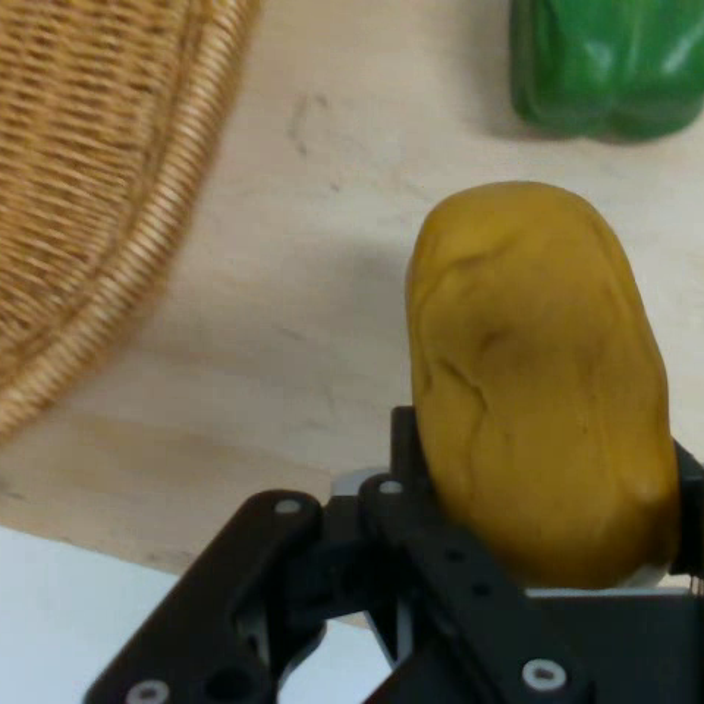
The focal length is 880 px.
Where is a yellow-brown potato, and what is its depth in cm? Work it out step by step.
Location: (541, 387)
Edge pixels: (414, 401), (665, 372)
Apparent size = √((665 − 414)² + (401 − 372)²) = 253 px
Actual size ≈ 4.5 cm
Depth = focal length × actual size ÷ apparent size = 880 × 4.5 ÷ 253 = 15.7 cm
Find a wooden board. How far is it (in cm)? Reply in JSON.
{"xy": [304, 336], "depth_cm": 29.1}
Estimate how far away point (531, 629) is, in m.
0.101
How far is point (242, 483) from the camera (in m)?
0.285
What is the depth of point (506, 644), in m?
0.098
